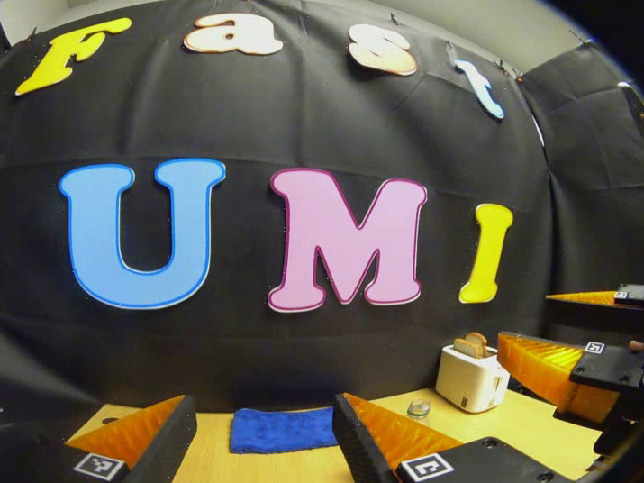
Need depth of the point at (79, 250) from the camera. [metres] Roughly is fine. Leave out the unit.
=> 0.39
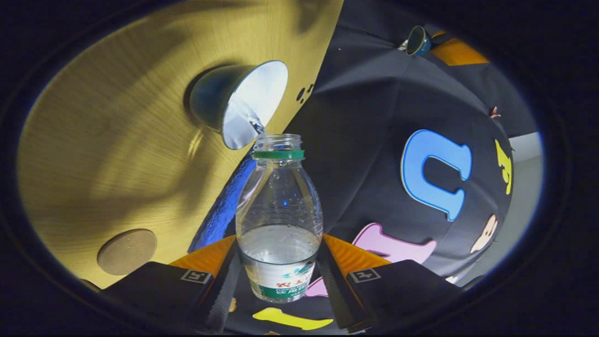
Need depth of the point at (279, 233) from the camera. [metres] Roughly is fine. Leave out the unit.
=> 0.10
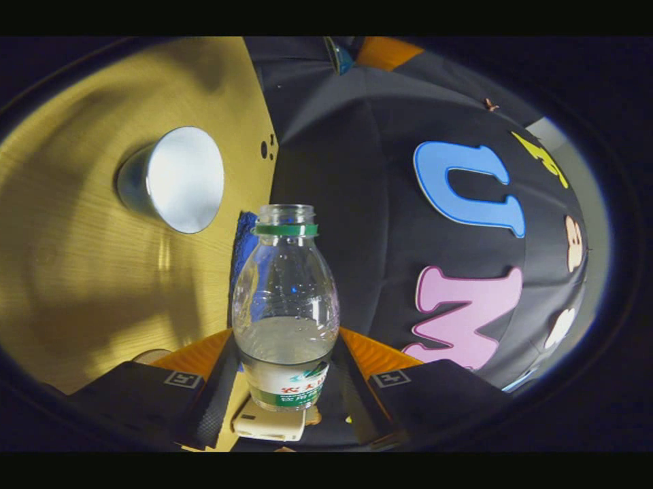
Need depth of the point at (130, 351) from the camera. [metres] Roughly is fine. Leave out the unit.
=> 0.09
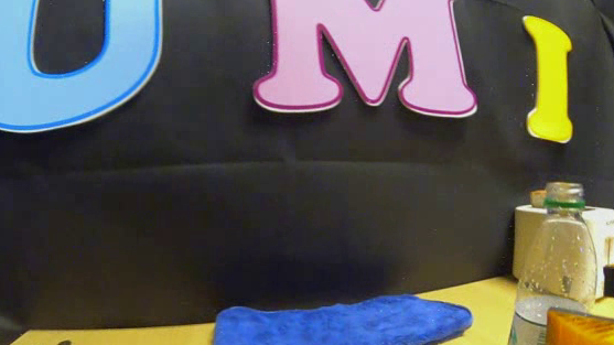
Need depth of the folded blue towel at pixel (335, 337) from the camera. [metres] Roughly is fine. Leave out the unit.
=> 0.39
